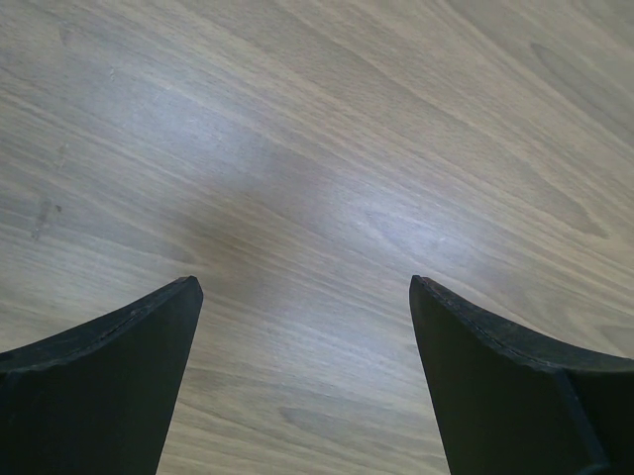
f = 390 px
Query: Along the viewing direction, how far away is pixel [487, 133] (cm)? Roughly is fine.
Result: 25 cm
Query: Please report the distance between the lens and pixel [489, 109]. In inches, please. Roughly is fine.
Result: 10 in
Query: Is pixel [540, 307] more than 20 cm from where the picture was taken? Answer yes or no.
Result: yes
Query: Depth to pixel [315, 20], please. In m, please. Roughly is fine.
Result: 0.22 m
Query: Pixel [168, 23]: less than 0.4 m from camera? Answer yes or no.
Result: yes
